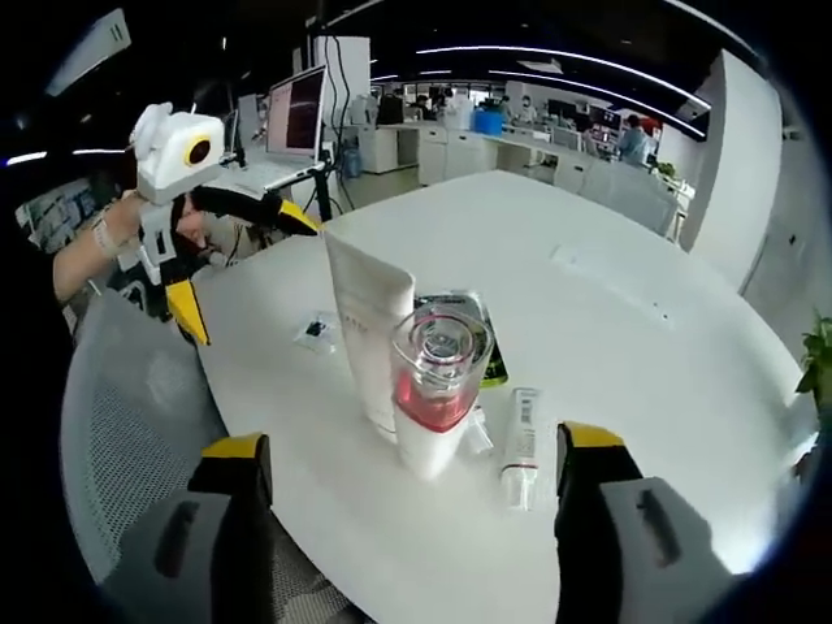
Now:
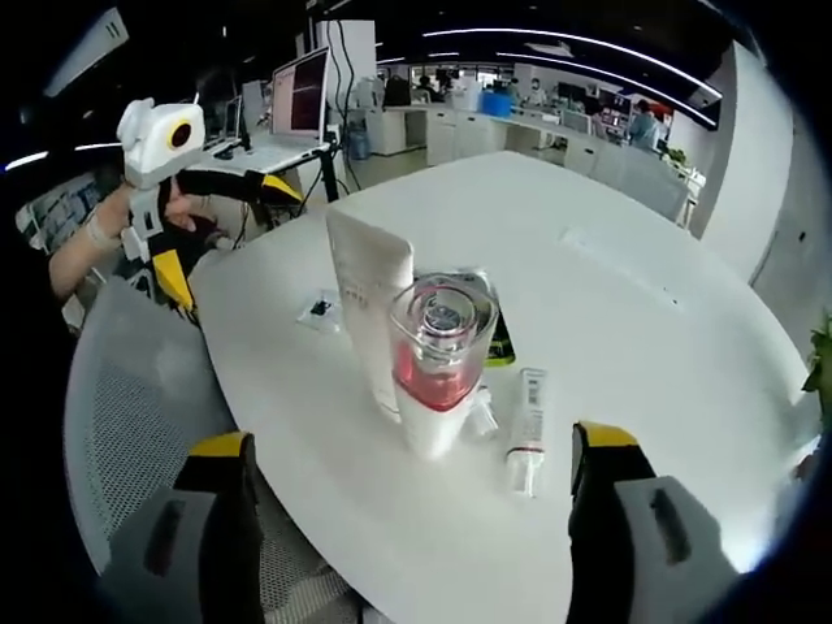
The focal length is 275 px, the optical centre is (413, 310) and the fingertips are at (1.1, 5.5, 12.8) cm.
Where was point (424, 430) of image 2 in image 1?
[420, 450]
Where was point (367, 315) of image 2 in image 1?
[366, 340]
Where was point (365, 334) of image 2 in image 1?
[364, 358]
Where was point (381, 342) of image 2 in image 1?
[381, 367]
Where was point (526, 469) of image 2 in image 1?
[521, 485]
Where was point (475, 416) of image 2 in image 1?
[470, 435]
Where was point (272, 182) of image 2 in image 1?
[288, 210]
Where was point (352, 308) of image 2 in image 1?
[352, 333]
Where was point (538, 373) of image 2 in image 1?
[531, 393]
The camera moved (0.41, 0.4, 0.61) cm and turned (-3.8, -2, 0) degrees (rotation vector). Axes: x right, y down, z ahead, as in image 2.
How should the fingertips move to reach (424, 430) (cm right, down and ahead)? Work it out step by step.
In image 1: (420, 450)
Lens distortion: small
Without the rotation = (420, 450) rotated by (3.8, 2, 0) degrees = (429, 428)
Parallax in x = 429 - 424 = 5 px, too small to triangulate
Estimated depth ~ 15.3 cm
Right of the camera ~ 0.7 cm
Down from the camera ~ 7.2 cm
From the fingertips = (right, down, depth) - fingertips = (0.7, 7.2, 15.3) - (1.1, 5.5, 12.8) = (-0.4, 1.7, 2.5) cm
Between the fingers? no
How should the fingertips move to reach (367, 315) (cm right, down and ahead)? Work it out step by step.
In image 1: (366, 340)
Lens distortion: small
Without the rotation = (366, 340) rotated by (3.8, 2, 0) degrees = (376, 322)
Parallax in x = 376 - 367 = 9 px, too small to triangulate
Estimated depth ~ 14.2 cm
Right of the camera = (x - centre x) * depth / focal length = (367 - 413) * 14.2 / 275 = -2.4 cm
Down from the camera = (y - centre y) * depth / focal length = (315 - 310) * 14.2 / 275 = 0.3 cm
From the fingertips = (right, down, depth) - fingertips = (-2.4, 0.3, 14.2) - (1.1, 5.5, 12.8) = (-3.5, -5.2, 1.4) cm
Between the fingers? no
